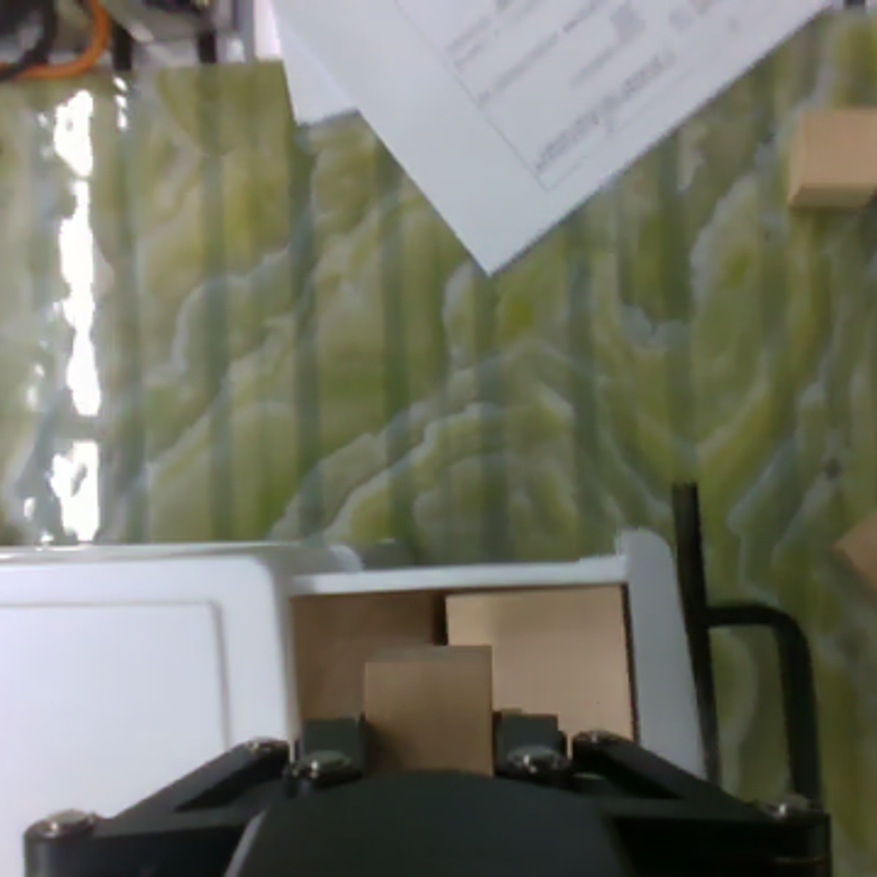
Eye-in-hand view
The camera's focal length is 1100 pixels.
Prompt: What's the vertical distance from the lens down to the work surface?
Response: It's 512 millimeters up.

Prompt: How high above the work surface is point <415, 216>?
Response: Its height is 0 millimeters.

